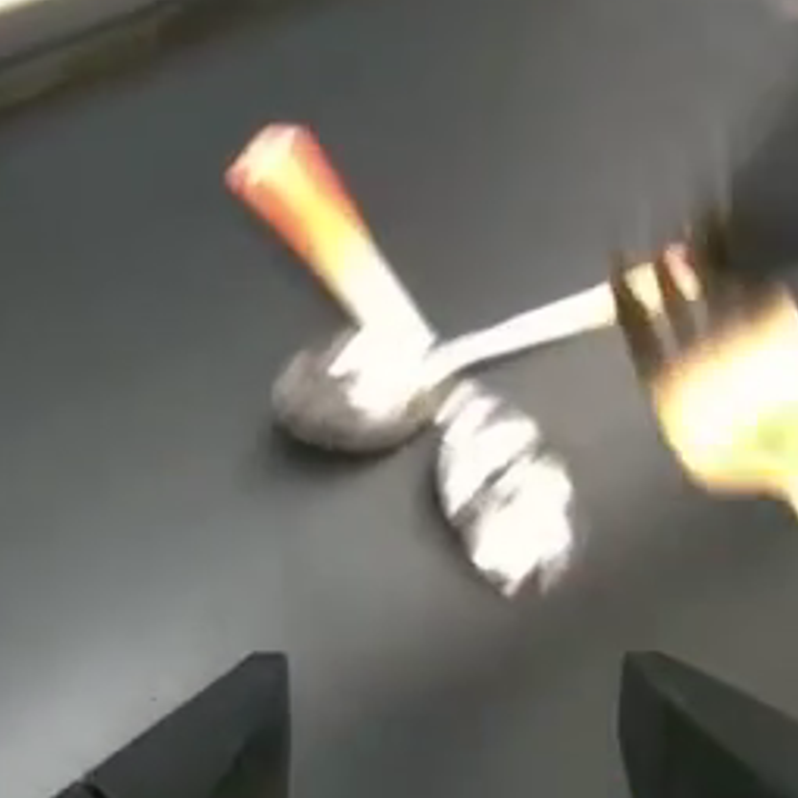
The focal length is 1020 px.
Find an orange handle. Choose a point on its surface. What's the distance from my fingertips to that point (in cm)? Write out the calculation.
Where the fingertips would meet: pixel (460, 700), depth ≈ 11.0 cm
Orange handle: pixel (283, 179), depth ≈ 38.0 cm
Forward = object depth − fingertip depth = 38.0 − 11.0 = 27.0 cm
Right of the fingertips ≈ -4.1 cm
Down from the fingertips ≈ -14.8 cm
Distance = √(forward² + right² + down²) = √(27.0² + (-4.1)² + (-14.8)²) = 31.1 cm
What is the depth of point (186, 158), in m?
0.382
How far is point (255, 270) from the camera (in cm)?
37.0
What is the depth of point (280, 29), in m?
0.419
